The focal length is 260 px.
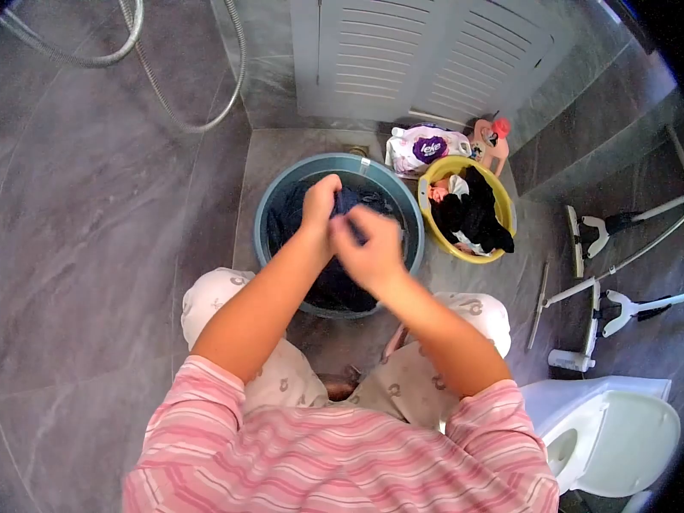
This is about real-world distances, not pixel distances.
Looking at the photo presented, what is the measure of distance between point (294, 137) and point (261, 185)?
22.6 cm

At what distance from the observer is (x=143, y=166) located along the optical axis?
1.002 feet

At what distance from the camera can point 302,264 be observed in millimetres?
319

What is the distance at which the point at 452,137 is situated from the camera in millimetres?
743

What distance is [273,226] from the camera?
28.33 inches

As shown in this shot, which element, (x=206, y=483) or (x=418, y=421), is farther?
(x=418, y=421)

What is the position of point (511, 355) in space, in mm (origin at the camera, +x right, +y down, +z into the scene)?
(734, 405, 900)

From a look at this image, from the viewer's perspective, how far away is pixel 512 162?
1036 mm

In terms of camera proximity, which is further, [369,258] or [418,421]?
[418,421]

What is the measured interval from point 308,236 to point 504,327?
0.350 metres

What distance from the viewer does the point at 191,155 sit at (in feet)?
1.532

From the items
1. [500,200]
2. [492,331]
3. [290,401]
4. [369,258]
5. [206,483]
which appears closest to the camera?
[206,483]

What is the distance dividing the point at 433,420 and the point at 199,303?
1.409ft

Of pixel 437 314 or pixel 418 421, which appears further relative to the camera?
pixel 418 421

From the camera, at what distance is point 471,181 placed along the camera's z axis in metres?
0.817

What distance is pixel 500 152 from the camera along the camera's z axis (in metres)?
0.753

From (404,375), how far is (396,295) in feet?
0.756

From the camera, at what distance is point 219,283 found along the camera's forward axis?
1.153ft

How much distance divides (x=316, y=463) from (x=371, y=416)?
141mm

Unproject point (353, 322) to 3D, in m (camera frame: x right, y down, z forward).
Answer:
(0.037, 0.212, 0.836)

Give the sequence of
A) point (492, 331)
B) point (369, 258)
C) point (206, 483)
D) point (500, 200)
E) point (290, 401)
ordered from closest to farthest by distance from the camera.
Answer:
point (206, 483)
point (369, 258)
point (492, 331)
point (290, 401)
point (500, 200)

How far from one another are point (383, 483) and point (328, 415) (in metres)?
0.184

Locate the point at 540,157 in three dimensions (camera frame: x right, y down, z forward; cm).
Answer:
(103.8, -51.5, 100.5)
